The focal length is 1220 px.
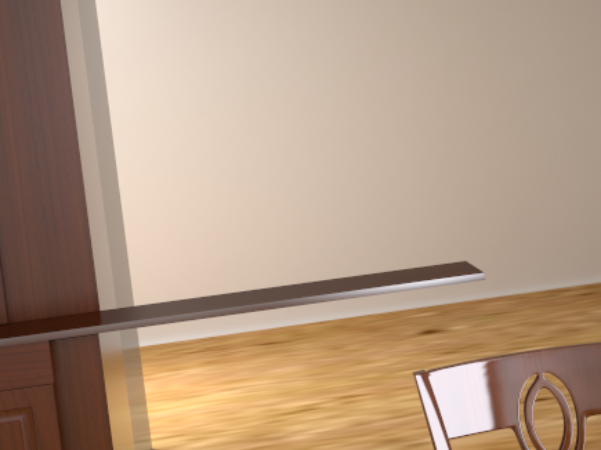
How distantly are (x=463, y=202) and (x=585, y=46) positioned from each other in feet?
3.52

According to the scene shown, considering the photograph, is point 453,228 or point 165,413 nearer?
point 165,413

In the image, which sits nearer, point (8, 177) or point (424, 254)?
point (8, 177)

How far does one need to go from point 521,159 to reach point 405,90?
738 millimetres

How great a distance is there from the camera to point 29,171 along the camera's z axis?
3052 millimetres

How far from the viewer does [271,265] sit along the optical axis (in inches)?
257

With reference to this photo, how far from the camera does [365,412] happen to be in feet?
15.8

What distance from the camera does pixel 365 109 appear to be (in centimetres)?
649

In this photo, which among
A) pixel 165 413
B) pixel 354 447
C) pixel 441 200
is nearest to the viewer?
pixel 354 447

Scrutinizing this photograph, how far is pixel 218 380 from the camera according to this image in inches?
219

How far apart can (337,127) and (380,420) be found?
220 cm

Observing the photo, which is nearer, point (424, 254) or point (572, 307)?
point (572, 307)

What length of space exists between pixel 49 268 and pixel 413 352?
2.84m

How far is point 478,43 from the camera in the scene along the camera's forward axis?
6506 millimetres

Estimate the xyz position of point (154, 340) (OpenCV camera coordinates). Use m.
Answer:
(-0.77, 0.60, 6.52)

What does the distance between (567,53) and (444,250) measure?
1.26m

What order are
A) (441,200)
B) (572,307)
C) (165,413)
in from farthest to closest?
(441,200), (572,307), (165,413)

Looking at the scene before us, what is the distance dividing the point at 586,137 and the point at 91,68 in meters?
3.54

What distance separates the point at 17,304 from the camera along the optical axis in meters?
3.09

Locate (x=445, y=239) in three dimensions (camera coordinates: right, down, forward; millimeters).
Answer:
(781, 74, 6614)

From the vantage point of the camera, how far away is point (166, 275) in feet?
21.3

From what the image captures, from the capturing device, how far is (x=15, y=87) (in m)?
3.02

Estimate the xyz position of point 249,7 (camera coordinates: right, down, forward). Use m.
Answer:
(-0.27, -1.15, 6.36)
